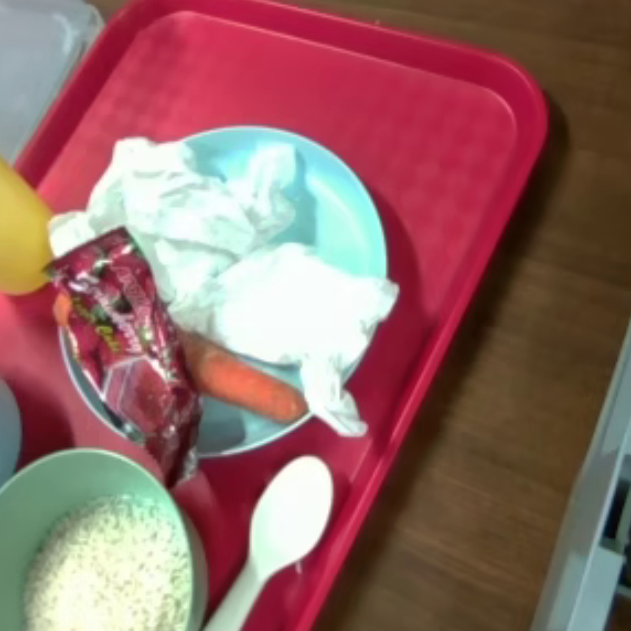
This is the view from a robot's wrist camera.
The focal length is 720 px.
> Please work out how wide the red wrapper seen at [124, 338] is. I need it in centimetres. Number only.
4.7
> I'd like the distance from the camera to the red wrapper seen at [124, 338]. I need it in centimetres. Number only.
35.8
> Between the red wrapper seen at [124, 338] and the plate seen at [334, 228], how far is it? I need it in centimetres. Number only.
12.3
> Checking: how far is the plate seen at [334, 228] from my camera right now? I need it in centimetres. Number only.
38.3
> longest dimension the red wrapper seen at [124, 338]
I need it in centimetres. Number only.
12.1
> In this picture, how far from the camera is the red tray seen at [212, 58]? I need it in centimetres. Number only.
46.4
